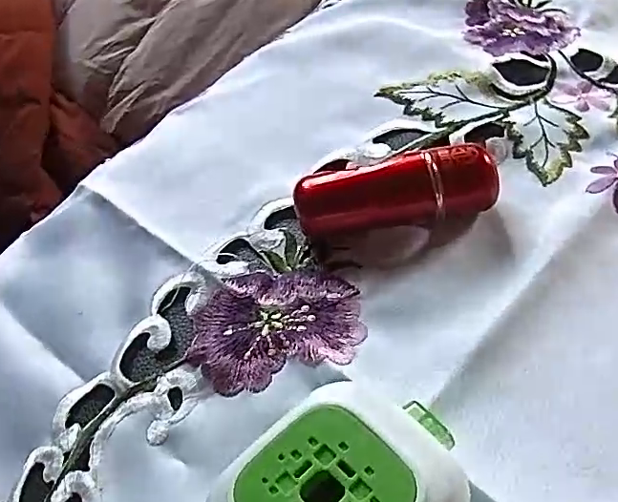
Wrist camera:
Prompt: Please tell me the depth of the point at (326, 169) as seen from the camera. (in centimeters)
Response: 24.4 cm.

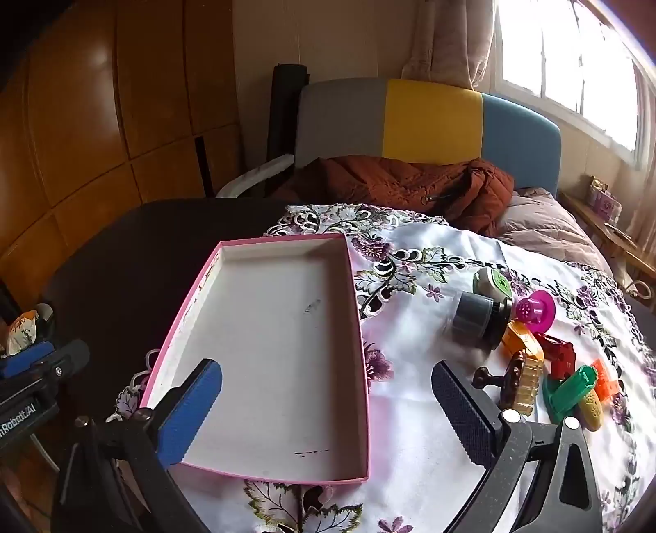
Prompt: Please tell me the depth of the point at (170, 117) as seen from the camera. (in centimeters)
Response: 77.4 cm.

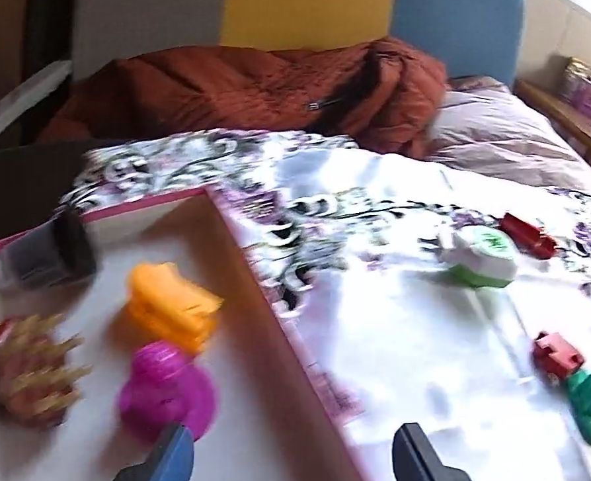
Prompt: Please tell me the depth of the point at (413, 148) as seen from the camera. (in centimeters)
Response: 67.5 cm.

